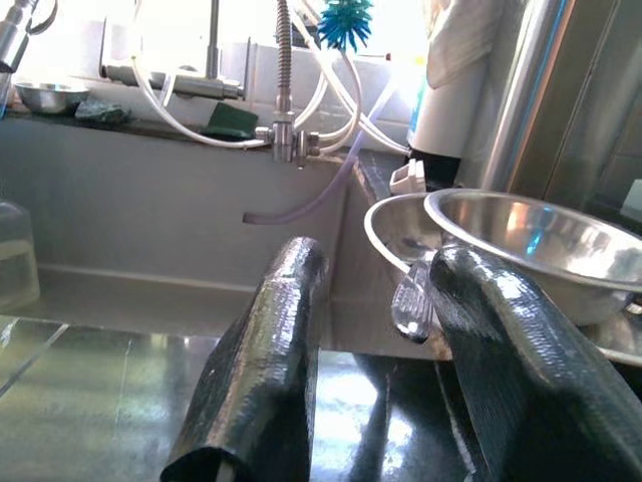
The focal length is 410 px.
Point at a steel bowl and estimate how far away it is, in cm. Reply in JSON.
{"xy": [41, 97], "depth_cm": 52.5}
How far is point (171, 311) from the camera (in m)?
0.564
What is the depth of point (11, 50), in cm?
31.7
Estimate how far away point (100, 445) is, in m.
0.103
